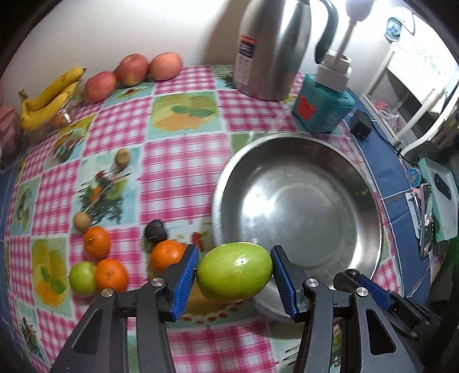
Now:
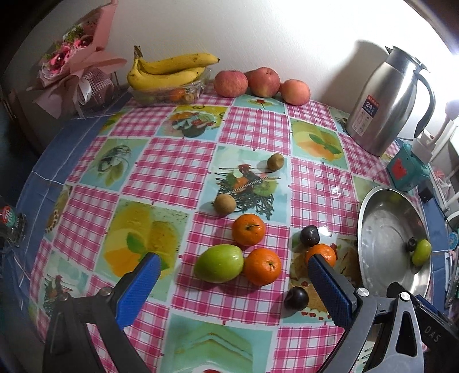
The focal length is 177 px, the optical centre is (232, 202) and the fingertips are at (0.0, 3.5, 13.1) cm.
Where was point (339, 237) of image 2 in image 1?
[203, 221]
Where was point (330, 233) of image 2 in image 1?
[189, 220]
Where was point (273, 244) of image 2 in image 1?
[126, 248]
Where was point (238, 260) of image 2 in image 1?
[87, 275]
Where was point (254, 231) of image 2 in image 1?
[95, 243]
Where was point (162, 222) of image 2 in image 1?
[53, 251]
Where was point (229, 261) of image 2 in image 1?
[79, 278]
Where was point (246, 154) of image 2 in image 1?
[102, 160]
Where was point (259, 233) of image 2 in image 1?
[100, 245]
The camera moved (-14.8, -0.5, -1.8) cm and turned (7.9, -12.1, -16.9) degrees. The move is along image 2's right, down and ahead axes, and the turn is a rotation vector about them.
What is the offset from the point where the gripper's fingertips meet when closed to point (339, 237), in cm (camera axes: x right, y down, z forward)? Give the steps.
Same point in image 1: (203, 221)
Lens distortion: too large to triangulate
Estimated depth ≈ 21.1 cm
Right of the camera ≈ 14.9 cm
Down from the camera ≈ 4.9 cm
From the fingertips = (right, down, depth) - fingertips = (14.9, 4.9, 21.1) - (0.0, 3.5, 13.1) = (14.9, 1.4, 8.0) cm
Between the fingers? no
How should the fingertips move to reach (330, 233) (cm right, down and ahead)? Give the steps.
Same point in image 1: (189, 220)
Lens distortion: too large to triangulate
Estimated depth ≈ 21.3 cm
Right of the camera ≈ 13.4 cm
Down from the camera ≈ 4.3 cm
From the fingertips = (right, down, depth) - fingertips = (13.4, 4.3, 21.3) - (0.0, 3.5, 13.1) = (13.4, 0.8, 8.2) cm
Between the fingers? no
